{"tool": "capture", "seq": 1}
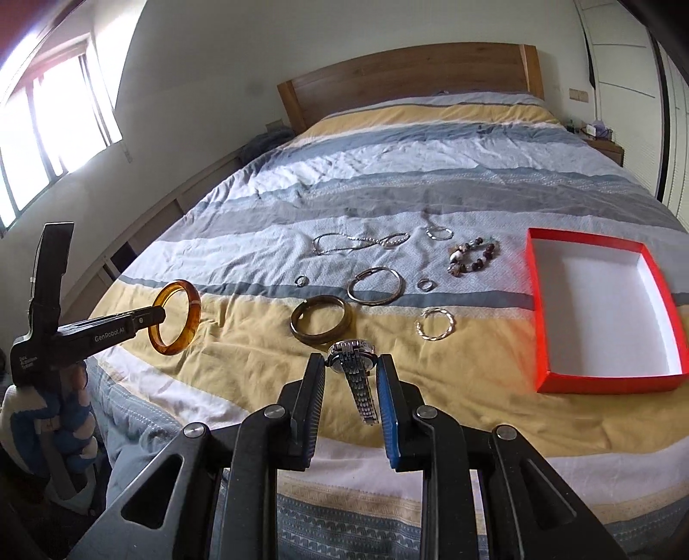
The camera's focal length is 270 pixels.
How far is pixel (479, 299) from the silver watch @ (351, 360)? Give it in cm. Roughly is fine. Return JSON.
{"value_cm": 22}
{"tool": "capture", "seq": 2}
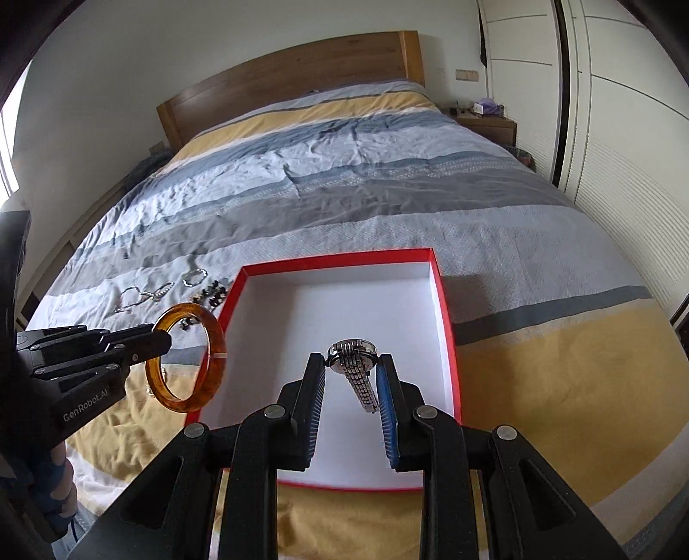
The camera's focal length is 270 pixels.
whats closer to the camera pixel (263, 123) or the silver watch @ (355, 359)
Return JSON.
{"value": "silver watch @ (355, 359)"}
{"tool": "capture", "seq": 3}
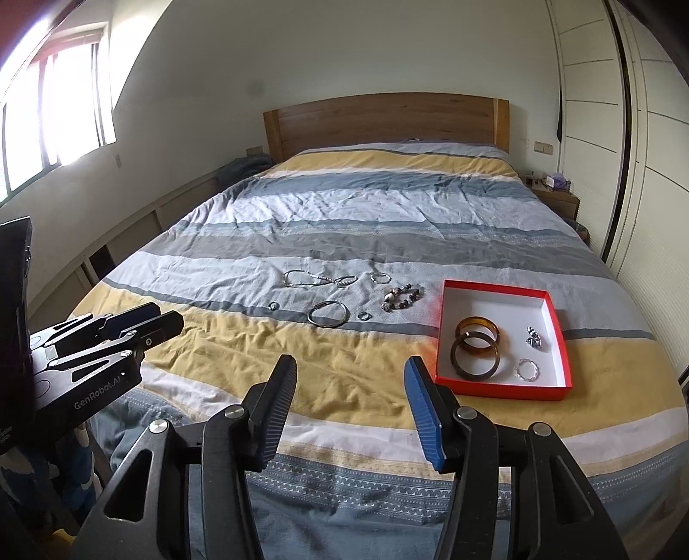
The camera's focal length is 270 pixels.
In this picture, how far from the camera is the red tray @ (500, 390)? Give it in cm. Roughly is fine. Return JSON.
{"value_cm": 29}
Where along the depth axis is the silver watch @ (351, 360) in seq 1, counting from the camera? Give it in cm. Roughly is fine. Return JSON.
{"value_cm": 12}
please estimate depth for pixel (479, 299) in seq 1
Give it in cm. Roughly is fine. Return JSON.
{"value_cm": 28}
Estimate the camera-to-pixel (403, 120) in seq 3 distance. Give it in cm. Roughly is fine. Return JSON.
{"value_cm": 157}
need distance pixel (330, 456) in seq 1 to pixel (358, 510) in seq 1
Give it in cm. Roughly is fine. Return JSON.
{"value_cm": 6}
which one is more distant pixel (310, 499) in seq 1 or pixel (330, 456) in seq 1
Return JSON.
{"value": "pixel (330, 456) in seq 1"}
